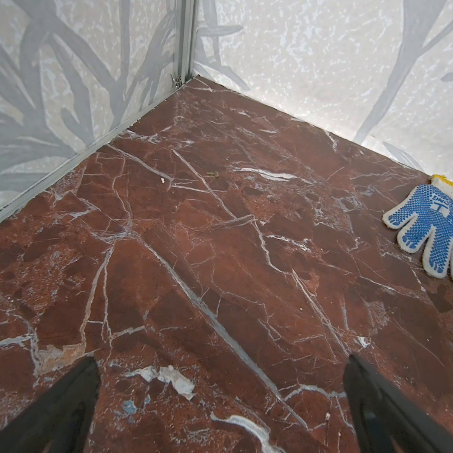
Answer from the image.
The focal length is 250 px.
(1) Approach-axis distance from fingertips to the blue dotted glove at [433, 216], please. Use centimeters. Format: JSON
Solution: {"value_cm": 28.4}
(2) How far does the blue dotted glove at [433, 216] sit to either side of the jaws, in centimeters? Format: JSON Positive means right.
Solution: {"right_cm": 32.9}
